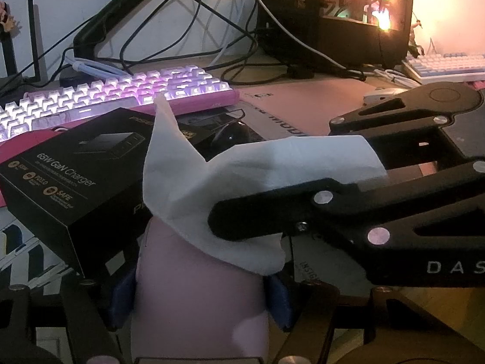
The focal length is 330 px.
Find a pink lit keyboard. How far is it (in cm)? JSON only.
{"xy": [104, 100], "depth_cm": 33.4}
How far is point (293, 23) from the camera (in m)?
0.570
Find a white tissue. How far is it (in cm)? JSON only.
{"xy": [191, 174], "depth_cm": 11.8}
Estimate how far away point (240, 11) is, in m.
0.634
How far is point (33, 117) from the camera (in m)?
0.302
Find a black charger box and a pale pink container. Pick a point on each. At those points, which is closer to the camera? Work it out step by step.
Black charger box: pixel (79, 174), depth ≈ 18.4 cm
Pale pink container: pixel (191, 287), depth ≈ 11.7 cm
Compare the depths: 11.7 < 18.4
Closer: pale pink container
